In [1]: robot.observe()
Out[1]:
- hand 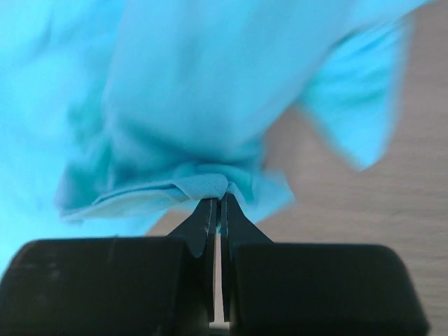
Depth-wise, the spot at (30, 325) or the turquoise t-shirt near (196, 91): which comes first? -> spot at (30, 325)
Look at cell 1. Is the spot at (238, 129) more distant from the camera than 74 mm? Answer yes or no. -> Yes.
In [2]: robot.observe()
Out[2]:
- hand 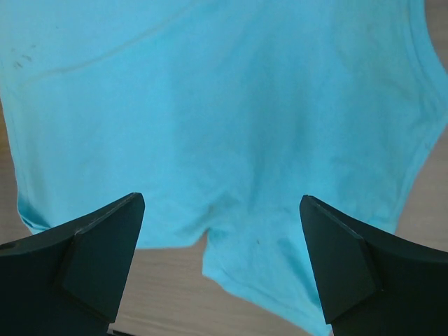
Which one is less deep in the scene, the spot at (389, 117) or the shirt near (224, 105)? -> spot at (389, 117)
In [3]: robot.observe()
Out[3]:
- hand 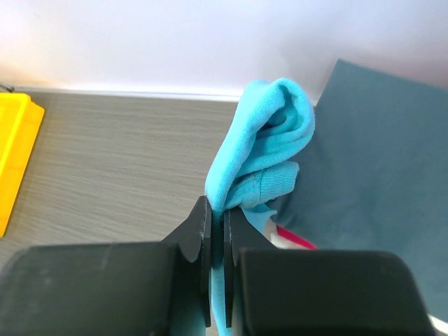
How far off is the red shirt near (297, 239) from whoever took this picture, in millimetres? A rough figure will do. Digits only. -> 309
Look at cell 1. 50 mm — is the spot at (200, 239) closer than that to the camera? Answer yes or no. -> No.
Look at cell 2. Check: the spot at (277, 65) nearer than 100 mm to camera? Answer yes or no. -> No.
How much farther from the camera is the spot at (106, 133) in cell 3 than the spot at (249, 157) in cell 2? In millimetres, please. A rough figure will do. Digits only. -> 310
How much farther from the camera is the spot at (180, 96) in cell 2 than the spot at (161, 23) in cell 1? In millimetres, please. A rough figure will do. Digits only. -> 200
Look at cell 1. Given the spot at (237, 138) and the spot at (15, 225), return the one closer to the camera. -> spot at (237, 138)
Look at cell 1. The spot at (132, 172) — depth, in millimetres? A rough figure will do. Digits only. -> 180
